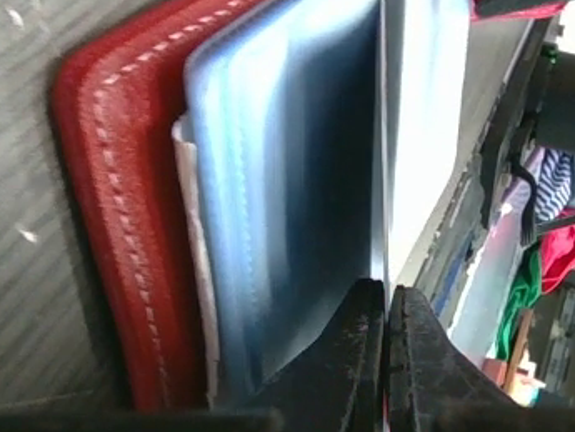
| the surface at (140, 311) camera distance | 9cm |
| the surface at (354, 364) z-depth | 10cm |
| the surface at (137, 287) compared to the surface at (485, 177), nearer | the surface at (137, 287) |
